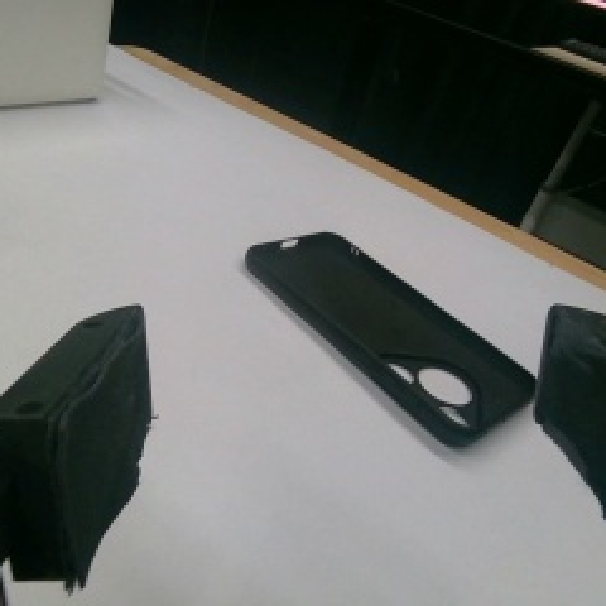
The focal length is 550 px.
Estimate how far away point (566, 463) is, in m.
0.25
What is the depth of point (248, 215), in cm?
37.6
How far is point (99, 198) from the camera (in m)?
0.34
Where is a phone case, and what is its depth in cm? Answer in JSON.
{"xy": [387, 334], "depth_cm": 29.8}
